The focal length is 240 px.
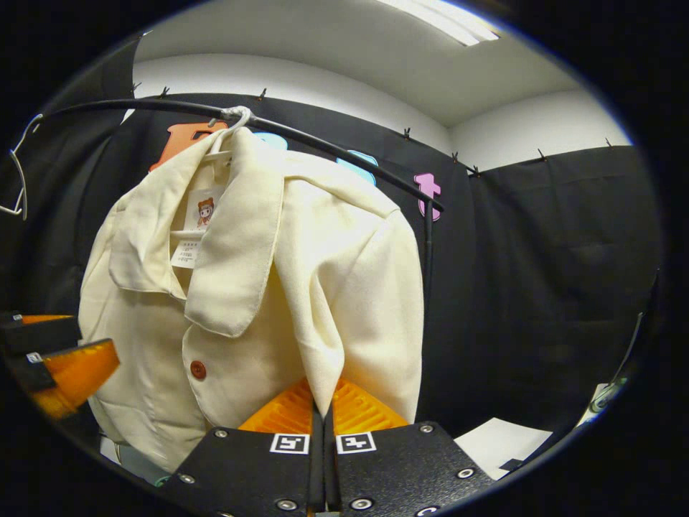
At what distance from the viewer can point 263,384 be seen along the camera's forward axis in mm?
122

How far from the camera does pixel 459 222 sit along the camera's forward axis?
1186 millimetres

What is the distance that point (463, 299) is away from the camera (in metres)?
1.128

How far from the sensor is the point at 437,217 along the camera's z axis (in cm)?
111.5

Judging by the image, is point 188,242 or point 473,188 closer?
point 188,242

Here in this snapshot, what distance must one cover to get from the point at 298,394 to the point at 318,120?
3.977ft

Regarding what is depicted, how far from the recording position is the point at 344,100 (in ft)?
5.558

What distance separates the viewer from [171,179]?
175 mm

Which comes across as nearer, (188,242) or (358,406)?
(358,406)

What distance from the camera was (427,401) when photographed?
0.981 m

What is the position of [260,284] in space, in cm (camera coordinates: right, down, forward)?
(-5.0, 1.8, 12.8)

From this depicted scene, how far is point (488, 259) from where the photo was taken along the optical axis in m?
1.142

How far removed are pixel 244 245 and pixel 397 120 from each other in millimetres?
2557

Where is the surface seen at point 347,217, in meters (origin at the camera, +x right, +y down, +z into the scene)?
(0.002, -0.029, 0.143)

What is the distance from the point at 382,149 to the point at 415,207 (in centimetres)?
37.9

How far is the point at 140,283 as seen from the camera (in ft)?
0.485

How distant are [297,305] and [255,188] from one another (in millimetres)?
91

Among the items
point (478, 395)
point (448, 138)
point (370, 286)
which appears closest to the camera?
point (370, 286)

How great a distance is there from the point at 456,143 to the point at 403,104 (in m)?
0.791

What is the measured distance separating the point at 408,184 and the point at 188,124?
0.990 metres

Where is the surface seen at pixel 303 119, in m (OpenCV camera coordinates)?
(-0.176, -0.771, 0.913)

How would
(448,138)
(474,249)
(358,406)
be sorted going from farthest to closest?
1. (448,138)
2. (474,249)
3. (358,406)

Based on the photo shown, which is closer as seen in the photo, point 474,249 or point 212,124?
point 212,124
